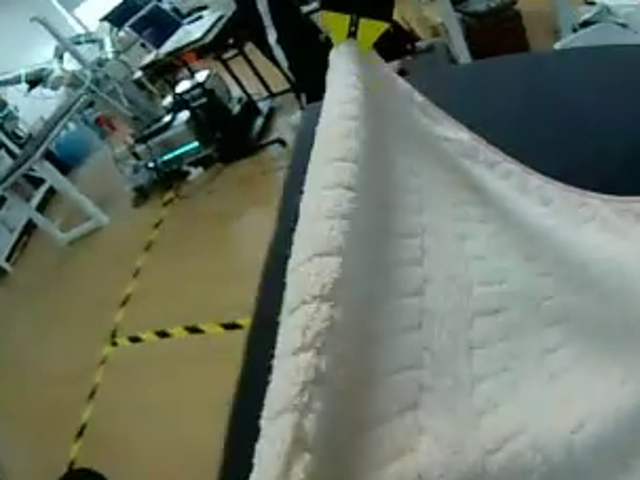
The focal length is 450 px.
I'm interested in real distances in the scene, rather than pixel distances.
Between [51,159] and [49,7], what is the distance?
6.033 feet

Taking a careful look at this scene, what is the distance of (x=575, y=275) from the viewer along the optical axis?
10.76 inches

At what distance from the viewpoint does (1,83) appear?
1793mm

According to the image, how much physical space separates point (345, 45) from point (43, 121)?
323.7cm

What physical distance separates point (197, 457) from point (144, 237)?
4.364ft

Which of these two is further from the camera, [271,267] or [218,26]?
[218,26]

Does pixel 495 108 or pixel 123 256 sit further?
pixel 123 256

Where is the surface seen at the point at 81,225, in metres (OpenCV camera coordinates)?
(-1.530, -0.159, 2.633)

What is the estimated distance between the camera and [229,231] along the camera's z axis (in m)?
1.94

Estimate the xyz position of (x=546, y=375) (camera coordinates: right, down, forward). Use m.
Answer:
(0.129, 0.068, 0.221)

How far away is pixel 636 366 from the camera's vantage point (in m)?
0.23

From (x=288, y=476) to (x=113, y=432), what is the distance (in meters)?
1.65

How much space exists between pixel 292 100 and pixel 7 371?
7.619 feet

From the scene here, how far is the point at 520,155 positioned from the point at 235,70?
299.6 cm

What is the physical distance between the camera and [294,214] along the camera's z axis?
1.851 ft

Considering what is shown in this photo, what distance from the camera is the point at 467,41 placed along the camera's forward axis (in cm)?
191.0

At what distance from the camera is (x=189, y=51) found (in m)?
1.78

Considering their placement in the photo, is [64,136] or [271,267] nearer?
[271,267]

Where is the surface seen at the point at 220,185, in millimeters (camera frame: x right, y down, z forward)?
(-493, -289, 2236)

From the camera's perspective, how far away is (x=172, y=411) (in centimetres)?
139.5

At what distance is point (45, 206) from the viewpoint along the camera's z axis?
340.5cm

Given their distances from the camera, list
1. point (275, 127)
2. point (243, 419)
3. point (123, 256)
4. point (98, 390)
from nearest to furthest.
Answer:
point (243, 419)
point (98, 390)
point (123, 256)
point (275, 127)

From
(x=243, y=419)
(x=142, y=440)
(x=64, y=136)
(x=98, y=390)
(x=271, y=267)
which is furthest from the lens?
(x=64, y=136)
